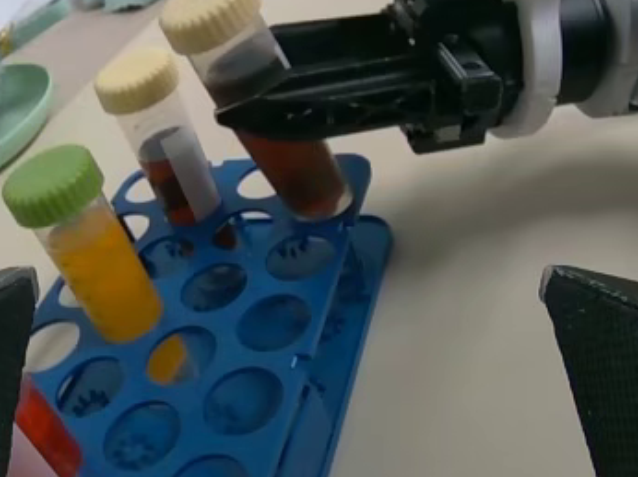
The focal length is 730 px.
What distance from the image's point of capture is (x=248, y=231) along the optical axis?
308 mm

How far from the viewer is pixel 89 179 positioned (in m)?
0.238

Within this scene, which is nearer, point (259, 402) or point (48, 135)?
point (259, 402)

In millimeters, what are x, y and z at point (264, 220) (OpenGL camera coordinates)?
(-23, 8, -309)

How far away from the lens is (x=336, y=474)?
258 mm

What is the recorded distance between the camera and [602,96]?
0.957ft

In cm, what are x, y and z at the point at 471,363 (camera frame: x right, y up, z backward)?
(5.5, -4.6, -27.8)

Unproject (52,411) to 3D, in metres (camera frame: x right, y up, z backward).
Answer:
(-0.084, -0.055, -0.223)

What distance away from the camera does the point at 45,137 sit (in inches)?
22.27

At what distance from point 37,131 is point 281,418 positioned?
1.436 feet

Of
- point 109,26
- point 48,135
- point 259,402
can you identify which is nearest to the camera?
point 259,402

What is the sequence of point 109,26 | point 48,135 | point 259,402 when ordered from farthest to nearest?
point 109,26 > point 48,135 > point 259,402

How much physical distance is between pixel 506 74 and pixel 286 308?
11.4 centimetres

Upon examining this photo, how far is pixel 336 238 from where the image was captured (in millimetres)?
286

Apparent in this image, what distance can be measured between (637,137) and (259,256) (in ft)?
0.609

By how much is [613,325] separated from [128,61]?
0.244 meters

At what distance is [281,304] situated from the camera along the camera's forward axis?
27.0cm

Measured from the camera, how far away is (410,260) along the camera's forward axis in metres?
0.330

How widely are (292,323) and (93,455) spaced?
0.268 ft

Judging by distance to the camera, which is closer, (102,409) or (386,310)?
(102,409)

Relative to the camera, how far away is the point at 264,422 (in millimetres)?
229

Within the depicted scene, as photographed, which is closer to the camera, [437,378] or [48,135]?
[437,378]
